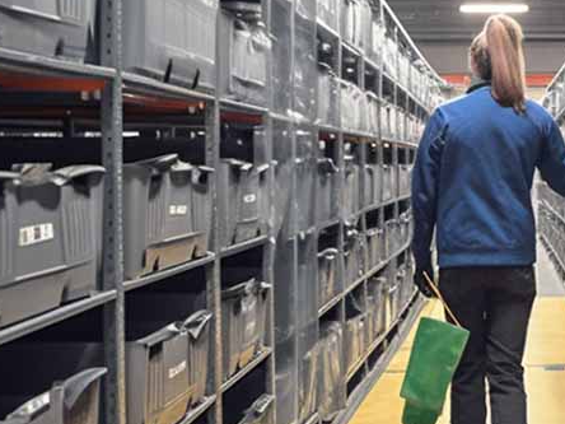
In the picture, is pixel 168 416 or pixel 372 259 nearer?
pixel 168 416

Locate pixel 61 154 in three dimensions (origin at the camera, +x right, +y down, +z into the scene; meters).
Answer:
(-0.70, -0.19, 2.94)

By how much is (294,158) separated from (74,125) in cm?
105

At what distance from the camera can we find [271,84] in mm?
3457

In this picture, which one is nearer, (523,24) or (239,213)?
(239,213)

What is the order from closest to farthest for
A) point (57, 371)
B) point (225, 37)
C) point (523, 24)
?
point (57, 371) < point (225, 37) < point (523, 24)

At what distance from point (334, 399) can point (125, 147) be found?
1865mm

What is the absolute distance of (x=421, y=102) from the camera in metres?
8.87

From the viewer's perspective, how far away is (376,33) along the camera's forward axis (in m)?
6.10

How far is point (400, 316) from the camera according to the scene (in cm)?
746

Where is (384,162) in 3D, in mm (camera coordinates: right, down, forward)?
(937, -450, 7399)

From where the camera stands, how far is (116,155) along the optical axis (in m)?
2.23

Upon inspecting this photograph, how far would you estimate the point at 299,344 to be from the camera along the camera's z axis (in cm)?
394

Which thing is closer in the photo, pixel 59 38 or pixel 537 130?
pixel 59 38

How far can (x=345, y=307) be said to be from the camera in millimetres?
5047

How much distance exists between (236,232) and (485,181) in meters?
0.96

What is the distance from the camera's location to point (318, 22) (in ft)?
14.1

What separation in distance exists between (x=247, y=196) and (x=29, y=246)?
144 centimetres

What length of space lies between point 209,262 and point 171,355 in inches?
16.5

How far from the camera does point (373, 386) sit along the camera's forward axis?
565 cm

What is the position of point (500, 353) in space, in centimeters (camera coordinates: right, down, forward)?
(85, 55, 311)

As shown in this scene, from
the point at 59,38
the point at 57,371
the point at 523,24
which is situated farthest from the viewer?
the point at 523,24

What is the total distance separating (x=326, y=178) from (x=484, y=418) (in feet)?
5.85
